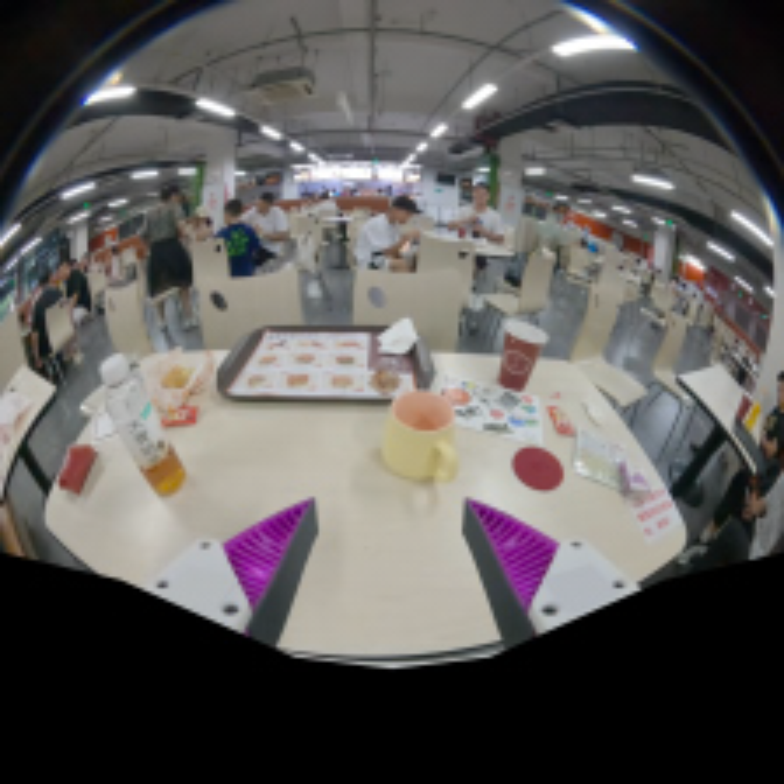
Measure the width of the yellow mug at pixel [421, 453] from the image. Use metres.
About 0.083 metres, judging by the image.
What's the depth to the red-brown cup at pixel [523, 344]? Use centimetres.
Around 53.4 centimetres.
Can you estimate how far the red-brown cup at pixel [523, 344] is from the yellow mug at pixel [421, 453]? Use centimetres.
Best guess: 31.0 centimetres.
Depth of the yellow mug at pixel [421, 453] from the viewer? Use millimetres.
It's about 373 millimetres away.
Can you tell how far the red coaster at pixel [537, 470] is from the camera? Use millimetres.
I'd estimate 419 millimetres.
